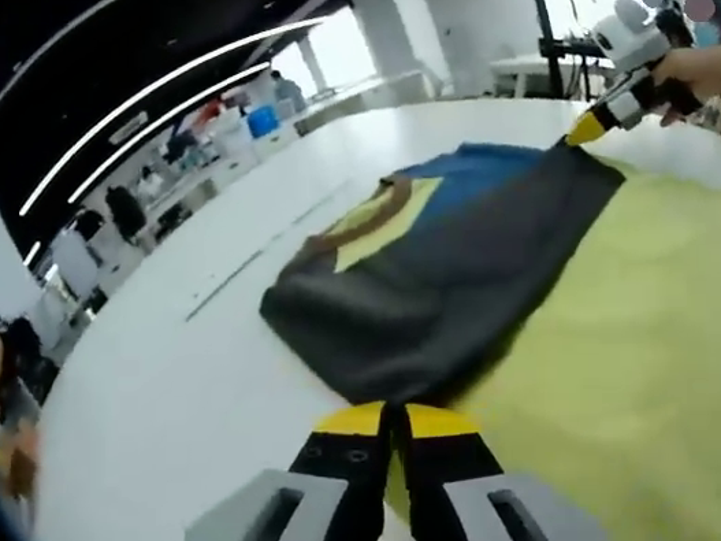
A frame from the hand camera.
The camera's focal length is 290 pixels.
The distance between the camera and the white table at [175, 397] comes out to 0.20 meters.
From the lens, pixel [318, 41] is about 4.23 meters away.
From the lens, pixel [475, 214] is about 0.20 meters away.
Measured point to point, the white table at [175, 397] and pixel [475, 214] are 0.30 meters apart.
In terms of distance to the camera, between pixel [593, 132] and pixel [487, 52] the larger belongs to pixel [487, 52].
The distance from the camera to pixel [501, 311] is 0.14 meters.
